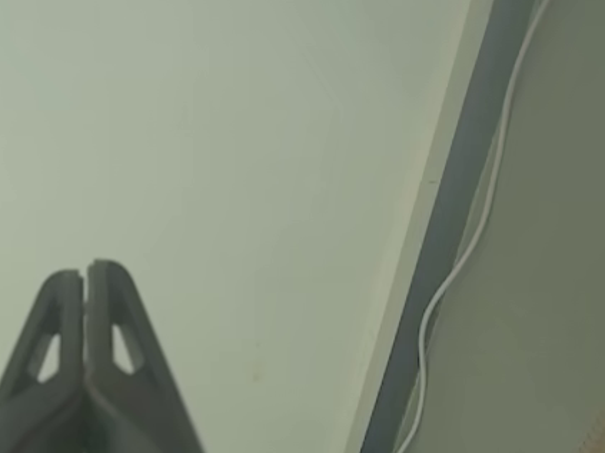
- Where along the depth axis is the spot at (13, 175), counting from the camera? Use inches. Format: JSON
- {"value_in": 25.3}
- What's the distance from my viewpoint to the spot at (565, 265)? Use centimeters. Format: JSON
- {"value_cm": 74.1}
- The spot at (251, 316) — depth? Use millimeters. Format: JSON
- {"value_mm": 845}
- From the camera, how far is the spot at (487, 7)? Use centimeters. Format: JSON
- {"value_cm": 74.8}
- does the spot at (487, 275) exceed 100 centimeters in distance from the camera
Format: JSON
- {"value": false}
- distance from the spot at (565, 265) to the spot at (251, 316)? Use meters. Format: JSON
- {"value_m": 0.316}
